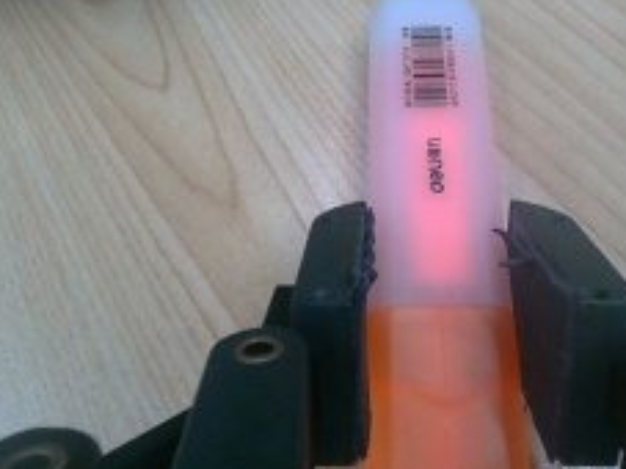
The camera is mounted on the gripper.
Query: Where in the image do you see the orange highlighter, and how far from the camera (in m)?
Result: (431, 164), 0.09 meters
